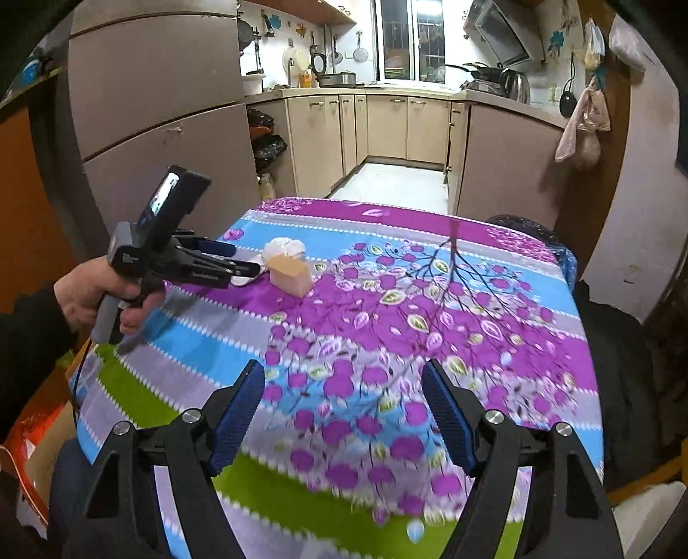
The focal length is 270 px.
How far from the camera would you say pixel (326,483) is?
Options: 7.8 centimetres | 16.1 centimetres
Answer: 16.1 centimetres
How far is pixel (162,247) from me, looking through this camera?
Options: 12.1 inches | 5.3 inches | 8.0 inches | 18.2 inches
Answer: 8.0 inches
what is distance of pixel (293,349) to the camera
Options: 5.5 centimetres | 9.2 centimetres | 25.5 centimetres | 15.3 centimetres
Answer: 25.5 centimetres
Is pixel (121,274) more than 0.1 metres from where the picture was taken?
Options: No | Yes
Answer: Yes
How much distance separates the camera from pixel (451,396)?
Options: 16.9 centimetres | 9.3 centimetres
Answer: 9.3 centimetres
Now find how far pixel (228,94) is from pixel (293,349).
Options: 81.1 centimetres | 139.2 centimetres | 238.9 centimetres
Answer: 81.1 centimetres
